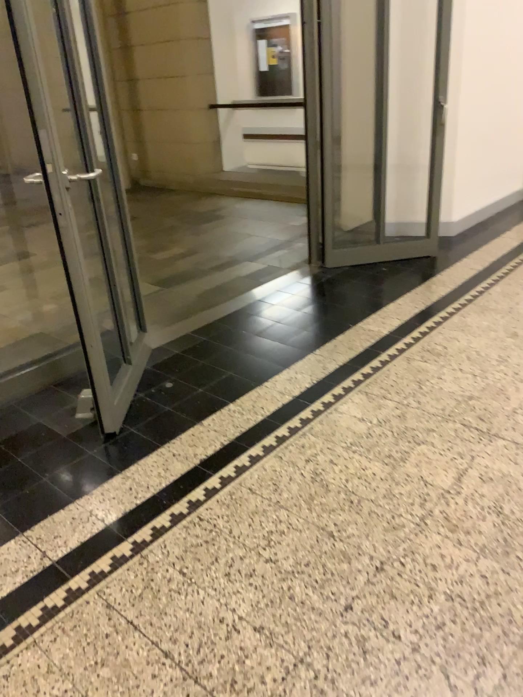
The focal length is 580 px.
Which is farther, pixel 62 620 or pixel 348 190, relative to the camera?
pixel 348 190

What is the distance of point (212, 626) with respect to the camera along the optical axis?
1.56m

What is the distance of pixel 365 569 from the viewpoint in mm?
1703

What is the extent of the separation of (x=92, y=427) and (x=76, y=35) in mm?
1558

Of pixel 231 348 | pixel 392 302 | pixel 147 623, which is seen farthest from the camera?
pixel 392 302

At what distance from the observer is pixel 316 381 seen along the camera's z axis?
2719 millimetres

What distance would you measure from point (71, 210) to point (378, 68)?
315cm

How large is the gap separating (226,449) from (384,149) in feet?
10.1

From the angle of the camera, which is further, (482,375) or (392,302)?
(392,302)

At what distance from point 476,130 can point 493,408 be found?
2.88 meters

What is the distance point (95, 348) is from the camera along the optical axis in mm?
2303

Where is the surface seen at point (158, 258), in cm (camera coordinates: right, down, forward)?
(-82, -66, 467)

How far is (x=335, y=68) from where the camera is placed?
418cm

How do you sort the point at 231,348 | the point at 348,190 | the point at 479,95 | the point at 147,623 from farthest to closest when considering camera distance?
the point at 348,190
the point at 479,95
the point at 231,348
the point at 147,623

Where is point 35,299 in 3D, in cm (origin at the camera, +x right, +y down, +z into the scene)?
(-156, -29, 403)

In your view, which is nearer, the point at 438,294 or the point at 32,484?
the point at 32,484

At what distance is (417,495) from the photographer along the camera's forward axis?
77.6 inches

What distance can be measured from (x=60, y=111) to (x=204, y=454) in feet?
4.37

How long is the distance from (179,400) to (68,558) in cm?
95

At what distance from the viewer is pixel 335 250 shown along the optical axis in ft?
14.2

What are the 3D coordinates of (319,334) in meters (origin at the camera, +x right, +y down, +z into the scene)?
(0.32, -0.03, 3.17)

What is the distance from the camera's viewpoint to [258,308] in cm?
359

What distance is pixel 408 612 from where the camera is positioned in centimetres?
156
